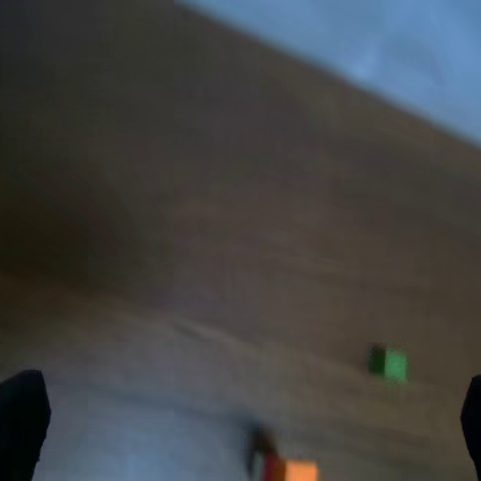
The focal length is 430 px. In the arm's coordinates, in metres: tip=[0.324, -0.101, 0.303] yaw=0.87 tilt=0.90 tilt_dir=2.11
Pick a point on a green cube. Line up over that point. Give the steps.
Green cube: at (388, 361)
Going straight down, the gripper lands at: (113, 401)
Offset right in the image ≈ 0.273 m
Offset up in the image ≈ 0.051 m
Image right, in the arm's axes = (cos(yaw), sin(yaw)) = (cos(0.87), sin(0.87)) = (0.645, 0.764)
Image up, in the arm's axes = (-sin(yaw), cos(yaw)) = (-0.764, 0.645)
Move = offset right · image right + offset up · image up = 0.273 · (0.645, 0.764) + 0.051 · (-0.764, 0.645) = (0.137, 0.241) m
Goal = tip + move = (0.324, -0.101) + (0.137, 0.241) = (0.461, 0.140) m
Distance to move = √(0.137² + 0.241²) = 0.277 m
Lined up before the move (within 0.02 m)? 0.277 ≥ 0.02, so no
